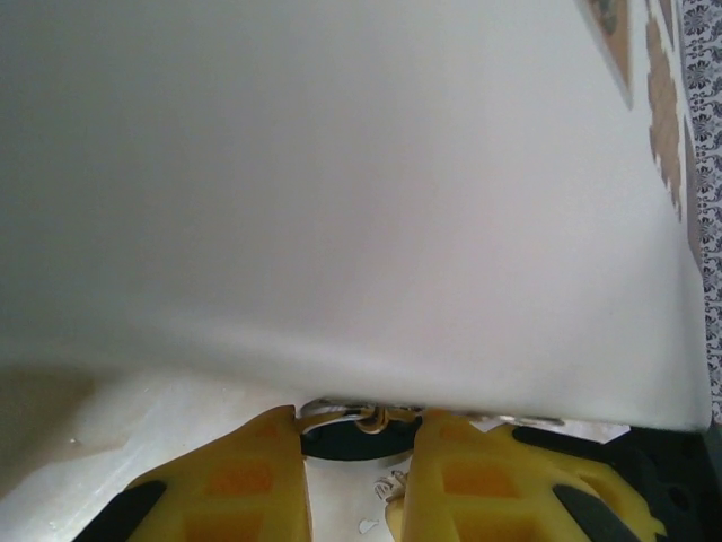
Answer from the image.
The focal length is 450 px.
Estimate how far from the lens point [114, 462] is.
approximately 4.0 in
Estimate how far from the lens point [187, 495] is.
approximately 2.4 in
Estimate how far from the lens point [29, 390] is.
approximately 3.6 in
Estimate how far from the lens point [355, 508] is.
approximately 6.5 in
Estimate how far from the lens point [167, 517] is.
approximately 2.2 in
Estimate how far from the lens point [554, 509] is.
approximately 2.3 in
